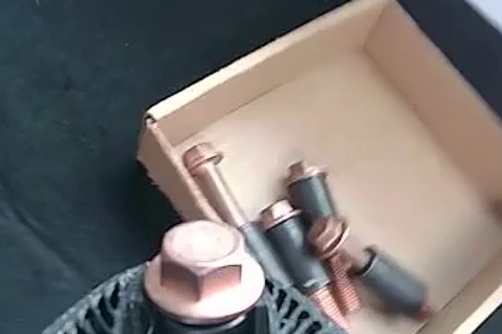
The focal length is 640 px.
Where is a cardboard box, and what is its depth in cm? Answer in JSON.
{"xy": [354, 95], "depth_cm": 36.2}
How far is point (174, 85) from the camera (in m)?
0.35
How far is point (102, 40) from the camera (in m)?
0.35
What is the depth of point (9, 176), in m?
0.30
